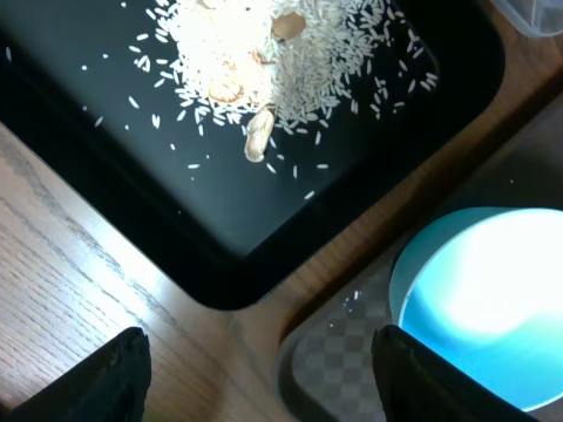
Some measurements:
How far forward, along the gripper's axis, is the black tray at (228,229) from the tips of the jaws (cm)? About 12.6 cm.
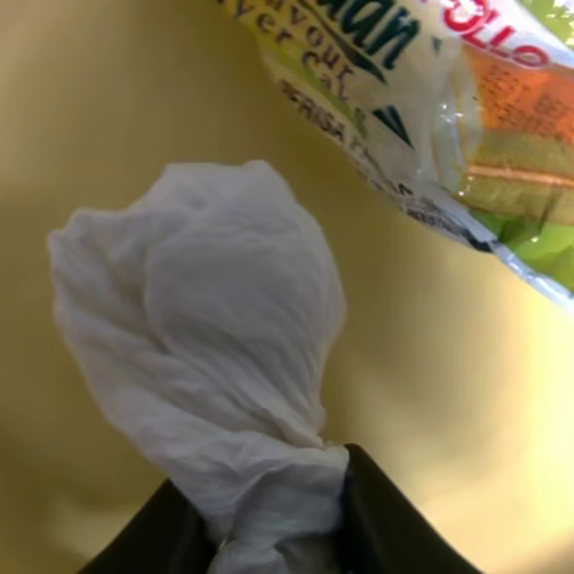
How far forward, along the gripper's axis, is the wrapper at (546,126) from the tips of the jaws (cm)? About 2.5 cm.
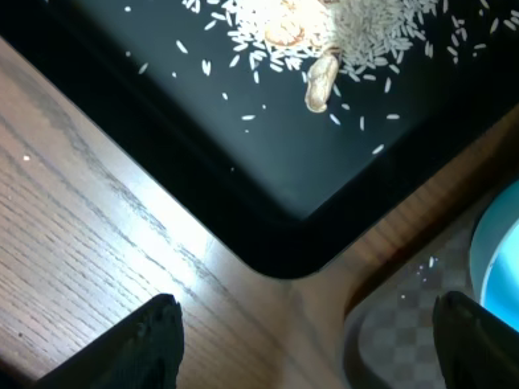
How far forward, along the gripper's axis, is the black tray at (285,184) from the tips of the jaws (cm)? About 12.6 cm.
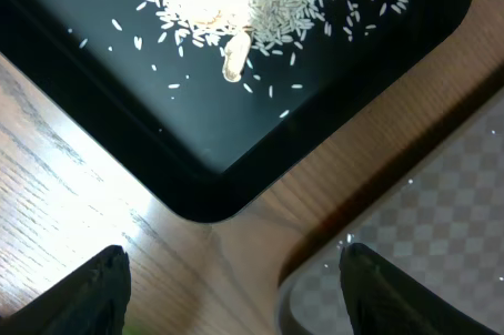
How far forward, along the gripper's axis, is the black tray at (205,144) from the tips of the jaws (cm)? About 12.6 cm.
